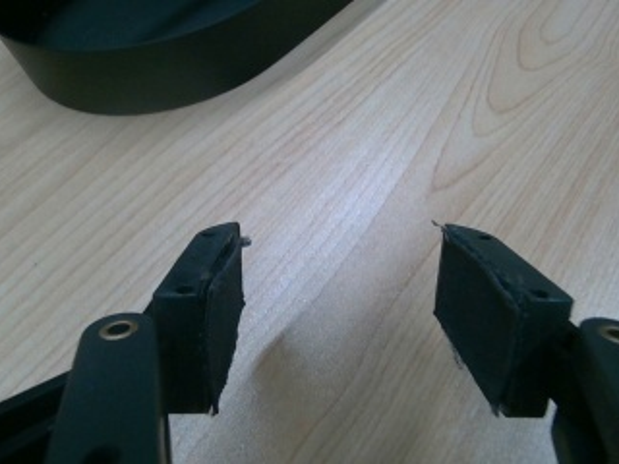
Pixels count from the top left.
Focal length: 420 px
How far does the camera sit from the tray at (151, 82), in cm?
16.8 cm.
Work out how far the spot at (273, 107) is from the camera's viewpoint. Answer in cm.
17.5 cm.
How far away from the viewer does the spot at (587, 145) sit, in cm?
14.9 cm.
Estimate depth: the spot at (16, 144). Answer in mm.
176 mm.
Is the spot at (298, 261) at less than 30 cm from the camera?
Yes.
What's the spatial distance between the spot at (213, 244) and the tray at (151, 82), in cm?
11.0 cm.
